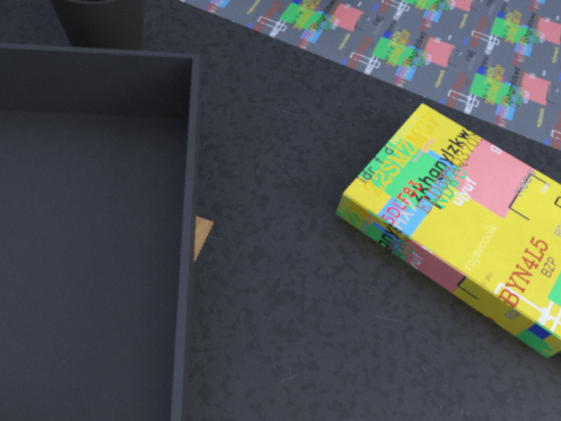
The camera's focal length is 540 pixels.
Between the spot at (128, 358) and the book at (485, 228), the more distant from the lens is the book at (485, 228).
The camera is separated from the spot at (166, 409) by 36 cm.
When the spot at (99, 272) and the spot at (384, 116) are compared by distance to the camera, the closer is the spot at (99, 272).
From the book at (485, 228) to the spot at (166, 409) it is 28 cm.
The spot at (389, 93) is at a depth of 55 cm.
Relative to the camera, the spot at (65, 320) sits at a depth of 39 cm.
